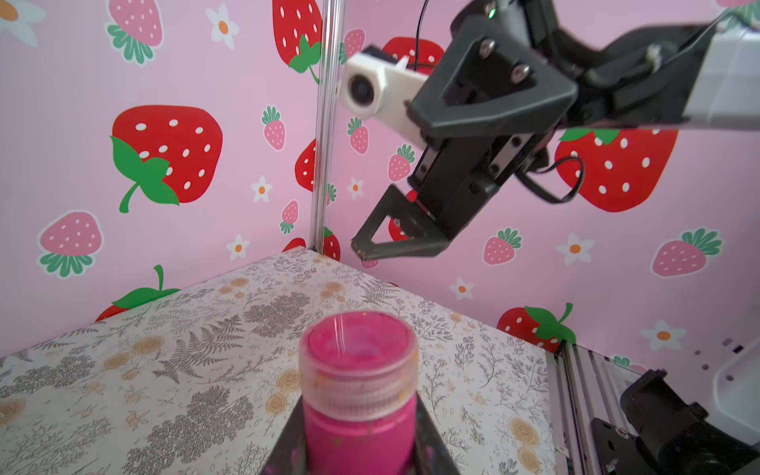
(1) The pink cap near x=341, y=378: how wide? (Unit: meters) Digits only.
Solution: 0.031
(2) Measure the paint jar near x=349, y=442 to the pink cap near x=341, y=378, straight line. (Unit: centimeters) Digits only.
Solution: 1.6
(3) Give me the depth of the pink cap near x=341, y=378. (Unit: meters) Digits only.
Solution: 0.063
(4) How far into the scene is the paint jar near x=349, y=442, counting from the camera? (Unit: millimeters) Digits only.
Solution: 65
